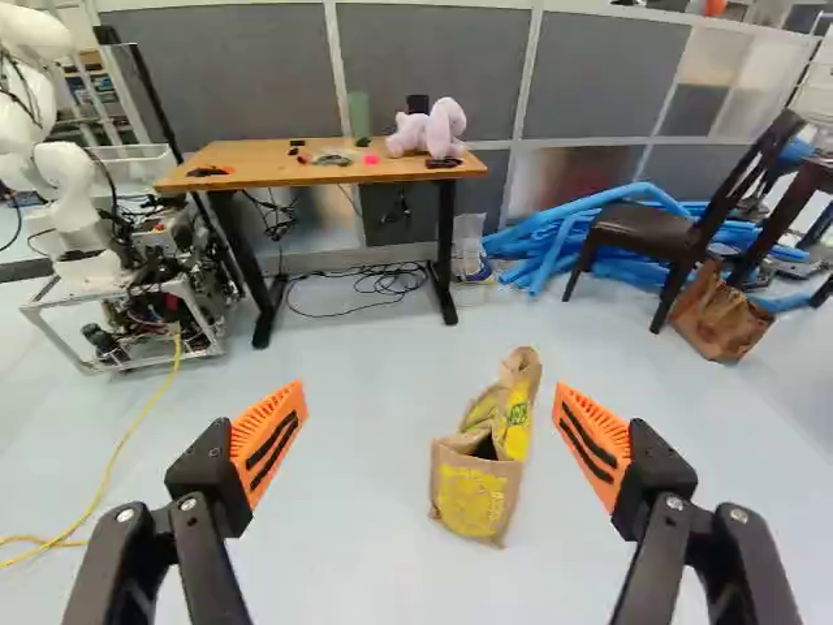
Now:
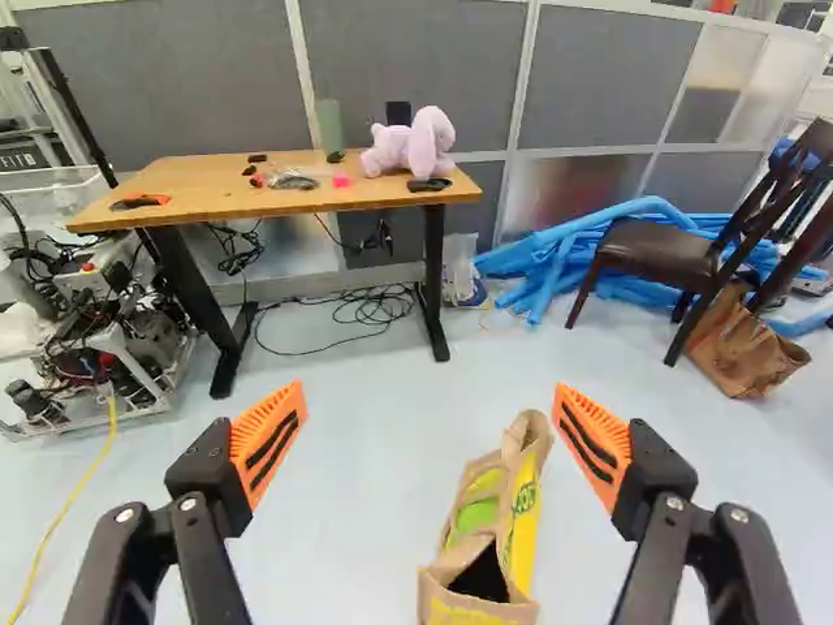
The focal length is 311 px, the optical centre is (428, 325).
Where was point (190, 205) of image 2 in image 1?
[252, 175]
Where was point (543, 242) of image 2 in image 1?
[543, 221]
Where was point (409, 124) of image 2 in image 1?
[427, 112]
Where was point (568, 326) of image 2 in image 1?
[564, 299]
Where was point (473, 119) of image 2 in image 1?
[482, 110]
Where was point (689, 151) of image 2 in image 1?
[681, 143]
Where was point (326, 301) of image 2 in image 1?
[347, 275]
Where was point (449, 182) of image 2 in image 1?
[461, 162]
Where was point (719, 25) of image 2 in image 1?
[706, 27]
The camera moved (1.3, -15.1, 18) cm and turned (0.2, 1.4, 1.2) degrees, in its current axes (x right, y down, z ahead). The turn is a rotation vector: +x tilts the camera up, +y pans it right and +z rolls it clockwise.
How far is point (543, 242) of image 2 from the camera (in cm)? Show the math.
In image 1: (543, 221)
Lens distortion: small
With the camera's turn undone = (543, 221) rotated by (-0.2, -1.4, -1.2) degrees = (532, 221)
Shift in y = 221 - 242 = -21 px
Pixels from centre = 221 - 325 = -104 px
Depth = (focal length * move down - pixels from centre * move ahead) / shift = (311 * (-15.1) - (-104) * 18) / (-21) = (-4696.1 - (-1872)) / (-21) = -2824.1 / (-21) = 134.5 cm
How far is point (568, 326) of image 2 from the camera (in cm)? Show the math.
In image 1: (564, 299)
Lens distortion: small
With the camera's turn undone = (564, 299) rotated by (-0.2, -1.4, -1.2) degrees = (554, 298)
Shift in y = 298 - 326 = -28 px
Pixels from centre = 298 - 325 = -27 px
Depth = (focal length * move down - pixels from centre * move ahead) / shift = (311 * (-15.1) - (-27) * 18) / (-28) = (-4696.1 - (-486)) / (-28) = -4210.1 / (-28) = 150.4 cm
